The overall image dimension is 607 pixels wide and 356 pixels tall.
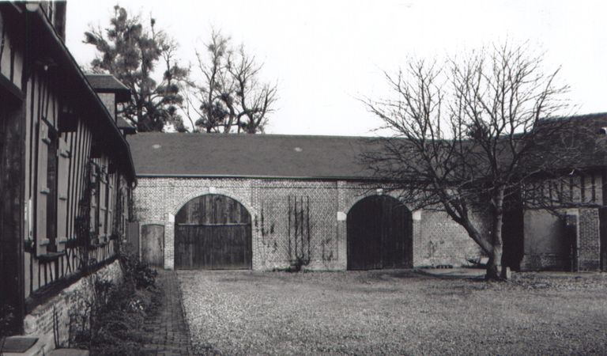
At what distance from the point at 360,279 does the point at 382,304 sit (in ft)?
26.7

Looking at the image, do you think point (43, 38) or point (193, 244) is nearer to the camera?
point (43, 38)

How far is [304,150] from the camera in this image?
1220 inches

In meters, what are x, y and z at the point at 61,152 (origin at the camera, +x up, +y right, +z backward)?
(0.33, -3.12, -8.57)

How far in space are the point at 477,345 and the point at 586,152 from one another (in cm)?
1948

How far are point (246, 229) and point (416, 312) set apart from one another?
49.9 ft

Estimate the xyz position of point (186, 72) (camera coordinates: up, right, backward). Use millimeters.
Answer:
(6877, -7650, -43344)

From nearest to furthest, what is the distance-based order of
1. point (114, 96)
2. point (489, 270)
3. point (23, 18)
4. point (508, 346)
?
point (23, 18) < point (508, 346) < point (114, 96) < point (489, 270)

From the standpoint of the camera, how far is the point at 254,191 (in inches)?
1093

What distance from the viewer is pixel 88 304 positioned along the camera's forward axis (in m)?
8.80

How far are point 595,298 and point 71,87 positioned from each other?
13.1m

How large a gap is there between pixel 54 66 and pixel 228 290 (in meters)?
11.7

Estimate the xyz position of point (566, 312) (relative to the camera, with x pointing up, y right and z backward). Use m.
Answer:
(-2.66, 5.19, -13.12)

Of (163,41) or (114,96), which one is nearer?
(114,96)

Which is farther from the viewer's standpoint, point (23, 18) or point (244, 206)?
point (244, 206)

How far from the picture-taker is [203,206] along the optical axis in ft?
89.6

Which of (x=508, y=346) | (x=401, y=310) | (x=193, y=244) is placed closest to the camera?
(x=508, y=346)

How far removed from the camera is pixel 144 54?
41.1 meters

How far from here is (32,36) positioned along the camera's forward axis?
6.33 meters

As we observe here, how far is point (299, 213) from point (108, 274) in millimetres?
14906

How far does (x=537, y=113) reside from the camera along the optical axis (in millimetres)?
20016

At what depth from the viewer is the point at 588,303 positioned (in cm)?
1492

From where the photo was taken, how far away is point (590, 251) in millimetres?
26125
